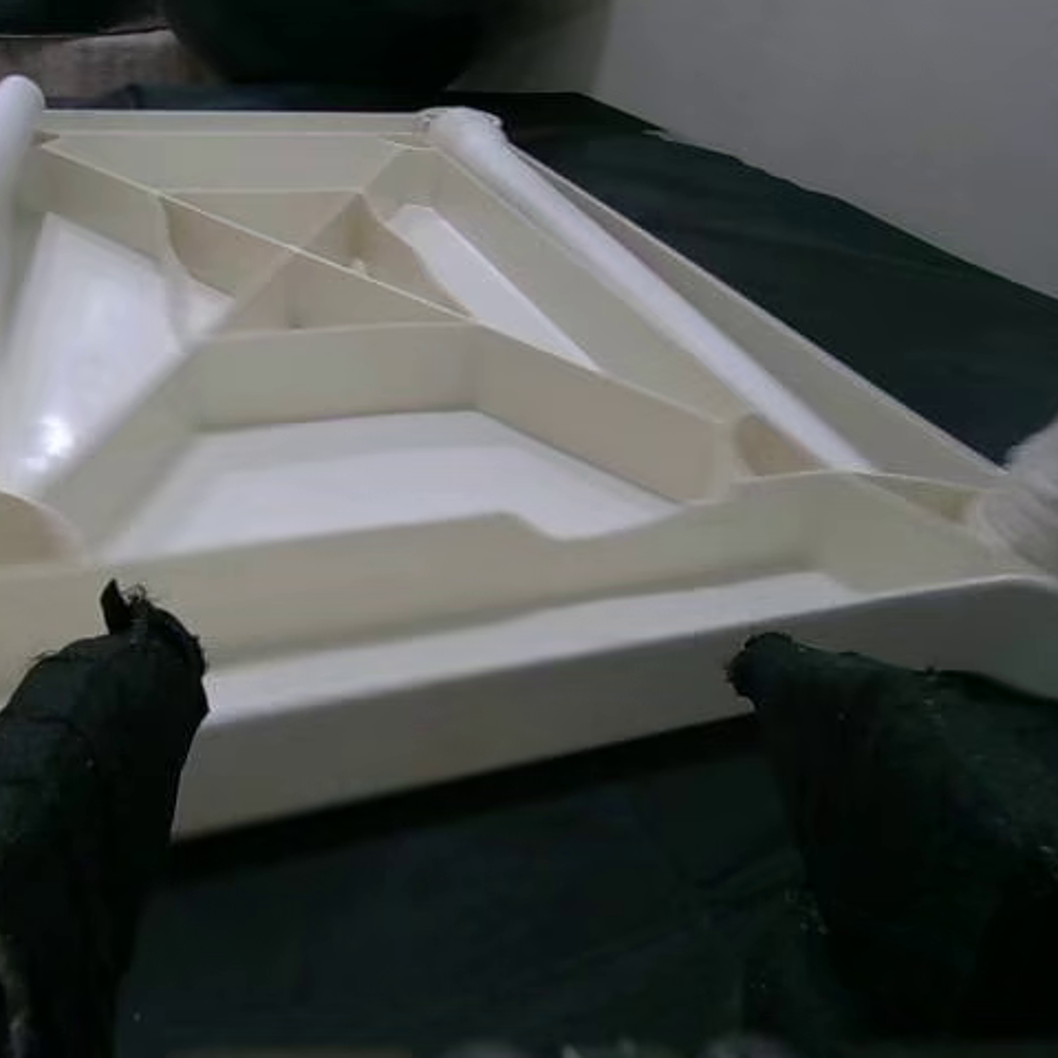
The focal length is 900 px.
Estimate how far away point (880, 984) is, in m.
0.074
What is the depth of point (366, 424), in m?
0.293
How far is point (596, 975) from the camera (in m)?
0.159
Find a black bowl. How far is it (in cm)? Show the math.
Location: (415, 45)
Edge pixels: (188, 45), (479, 45)
Apparent size = 479 − 188 = 291 px
Physical size ≈ 27.5 cm
Distance = focal length × physical size / apparent size = 900 × 27.5 / 291 = 85.1 cm
